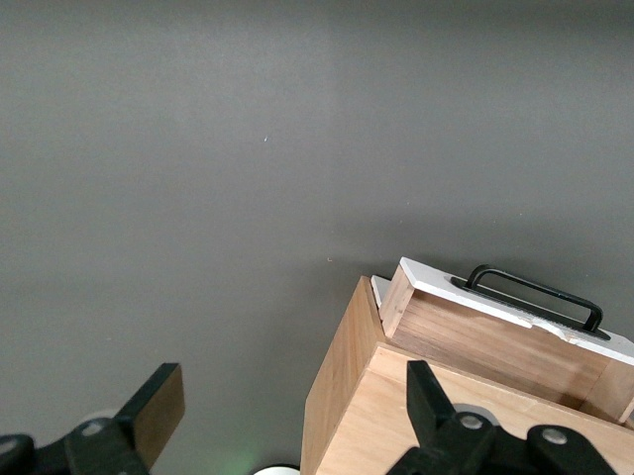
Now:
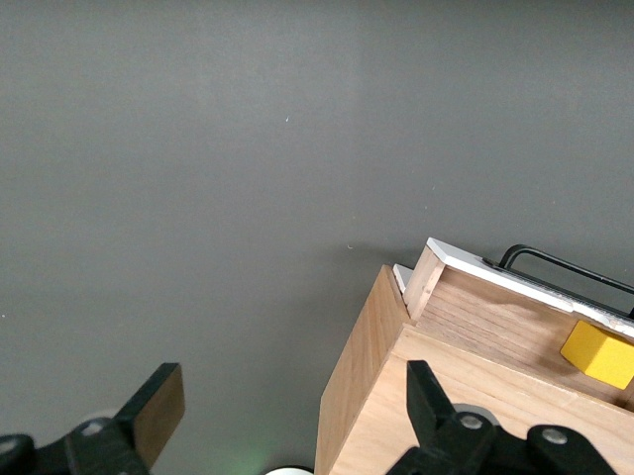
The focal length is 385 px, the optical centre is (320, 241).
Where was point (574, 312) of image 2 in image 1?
[533, 326]
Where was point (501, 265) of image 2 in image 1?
[468, 285]
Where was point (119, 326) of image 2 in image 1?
[107, 339]
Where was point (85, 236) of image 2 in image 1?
[69, 254]
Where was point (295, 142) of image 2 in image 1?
[274, 161]
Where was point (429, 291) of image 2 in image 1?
[401, 311]
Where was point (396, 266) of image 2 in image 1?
[374, 278]
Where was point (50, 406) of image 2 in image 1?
[40, 418]
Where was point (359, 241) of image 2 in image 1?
[338, 254]
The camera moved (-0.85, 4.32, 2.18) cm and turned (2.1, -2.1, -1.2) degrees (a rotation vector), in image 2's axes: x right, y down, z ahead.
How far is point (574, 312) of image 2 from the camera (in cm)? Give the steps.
Match in image 1: (533, 326)
Lens distortion: small
Without the rotation = (533, 326) rotated by (-2.1, 2.1, 1.2) degrees = (552, 348)
Shift in y = 348 - 312 = 36 px
Pixels from centre = 348 - 241 = 107 px
Depth = (focal length · move down - pixels from centre · move ahead) / shift = (385 · 4.32 - 107 · 2.18) / 36 = (1663.2 - 233.26) / 36 = 1429.94 / 36 = 39.7 cm
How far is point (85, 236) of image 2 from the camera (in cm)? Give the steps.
Match in image 1: (69, 254)
Lens distortion: small
Without the rotation = (69, 254) rotated by (-2.1, 2.1, 1.2) degrees = (88, 263)
Shift in y = 263 - 236 = 27 px
Pixels from centre = 263 - 241 = 22 px
Depth = (focal length · move down - pixels from centre · move ahead) / shift = (385 · 4.32 - 22 · 2.18) / 27 = (1663.2 - 47.96) / 27 = 1615.24 / 27 = 59.8 cm
